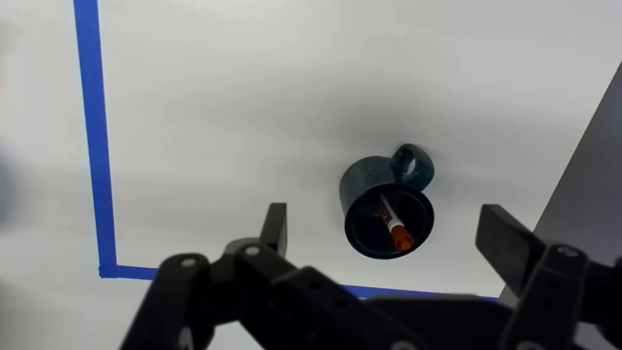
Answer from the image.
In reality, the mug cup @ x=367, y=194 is 3.7 inches wide.
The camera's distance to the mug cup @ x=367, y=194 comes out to 15.3 inches.
